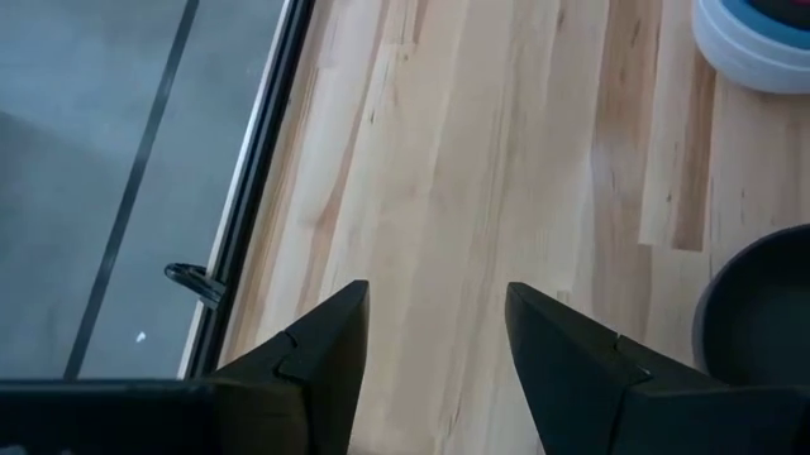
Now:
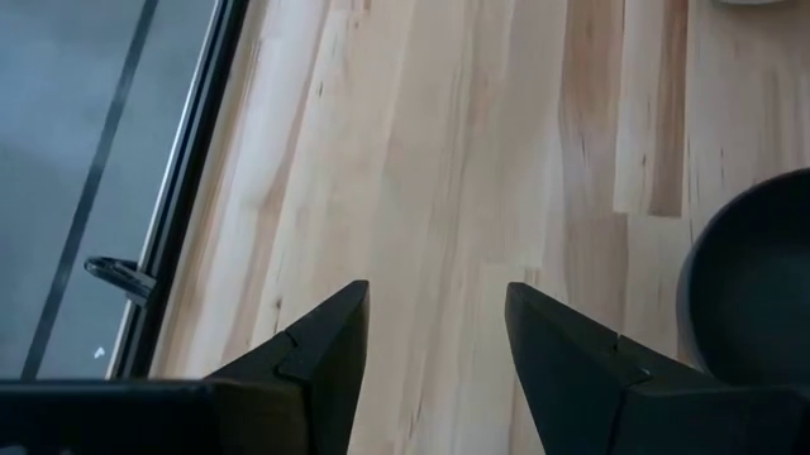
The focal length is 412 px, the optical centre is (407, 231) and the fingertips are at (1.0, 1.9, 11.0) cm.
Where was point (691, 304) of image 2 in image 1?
[705, 329]
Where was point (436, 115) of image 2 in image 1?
[478, 147]
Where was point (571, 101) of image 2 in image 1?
[604, 137]
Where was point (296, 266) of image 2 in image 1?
[349, 277]
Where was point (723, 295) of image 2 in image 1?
[736, 324]
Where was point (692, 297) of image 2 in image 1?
[707, 323]
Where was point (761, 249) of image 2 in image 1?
[774, 289]
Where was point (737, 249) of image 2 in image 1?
[751, 288]
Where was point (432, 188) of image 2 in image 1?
[474, 213]
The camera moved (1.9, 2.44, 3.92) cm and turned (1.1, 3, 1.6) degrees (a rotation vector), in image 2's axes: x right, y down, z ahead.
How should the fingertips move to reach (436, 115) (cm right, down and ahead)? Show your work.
Match in image 1: (478, 147)
Lens distortion: small
Corrected for the turn = (478, 147) rotated by (-1.1, -3, -1.6) degrees = (454, 154)
Parallax in y = 154 - 115 = 39 px
Pixels from centre = 154 - 231 = -77 px
Depth = (focal length * move down - pixels from centre * move ahead) / parallax = (412 * 2.44 - (-77) * 3.92) / 39 = (1005.28 - (-301.84)) / 39 = 1307.12 / 39 = 33.5 cm
Right of the camera = (x - centre x) * depth / focal length = (436 - 407) * 33.5 / 412 = 2.4 cm
Down from the camera = (y - centre y) * depth / focal length = (115 - 231) * 33.5 / 412 = -9.4 cm
Offset = (right, down, depth) - fingertips = (2.4, -9.4, 33.5) - (1.0, 1.9, 11.0) = (1.4, -11.3, 22.5) cm
Is that point where the fingertips would close? no
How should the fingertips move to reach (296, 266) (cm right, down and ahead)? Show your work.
Match in image 1: (349, 277)
Lens distortion: small
Corrected for the turn = (349, 277) rotated by (-1.1, -3, -1.6) degrees = (328, 287)
Parallax in x = 328 - 296 = 32 px
Pixels from centre = 328 - 407 = -79 px
Depth = (focal length * move right - pixels from centre * move ahead) / parallax = (412 * 1.9 - (-79) * 3.92) / 32 = (782.8 - (-309.68)) / 32 = 1092.48 / 32 = 34.1 cm
Right of the camera = (x - centre x) * depth / focal length = (296 - 407) * 34.1 / 412 = -9.2 cm
Down from the camera = (y - centre y) * depth / focal length = (266 - 231) * 34.1 / 412 = 2.9 cm
Offset = (right, down, depth) - fingertips = (-9.2, 2.9, 34.1) - (1.0, 1.9, 11.0) = (-10.2, 1.0, 23.1) cm
Is that point where the fingertips would close? no
